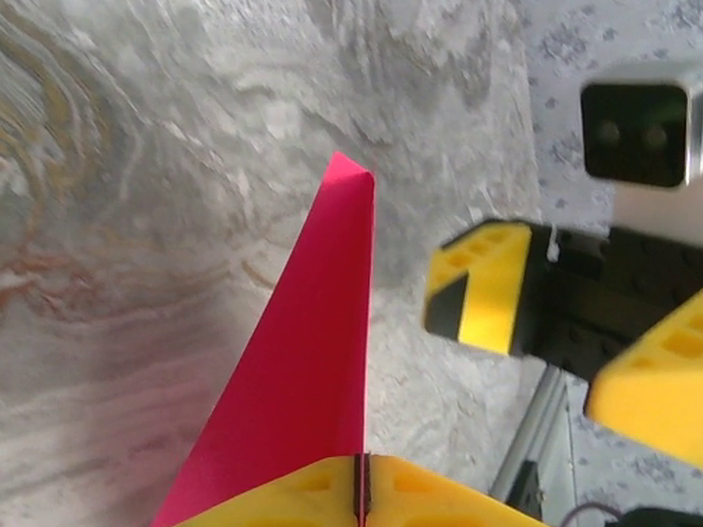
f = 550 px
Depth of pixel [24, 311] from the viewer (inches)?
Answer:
4.9 inches
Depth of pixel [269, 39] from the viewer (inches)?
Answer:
8.2 inches
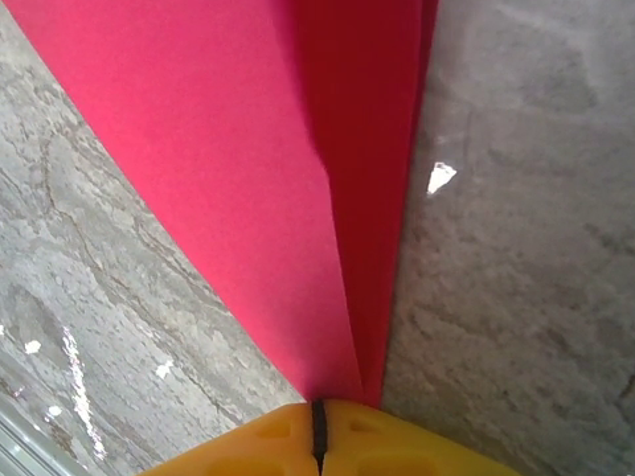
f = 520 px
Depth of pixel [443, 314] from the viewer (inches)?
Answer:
2.8 inches
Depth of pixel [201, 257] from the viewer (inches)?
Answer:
3.6 inches
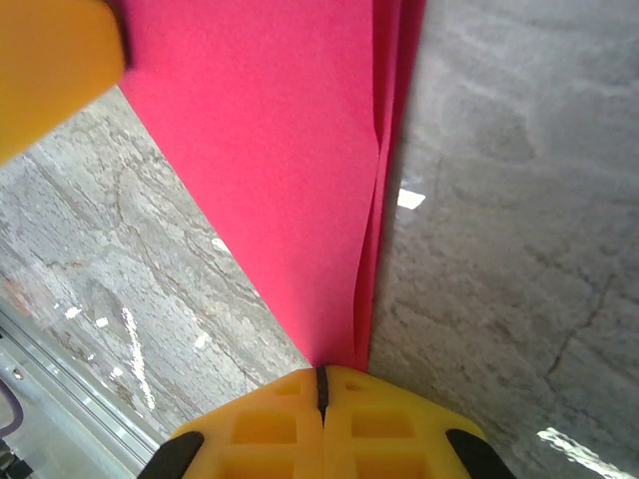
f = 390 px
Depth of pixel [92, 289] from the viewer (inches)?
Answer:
6.1 inches
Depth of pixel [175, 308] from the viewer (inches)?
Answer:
4.8 inches
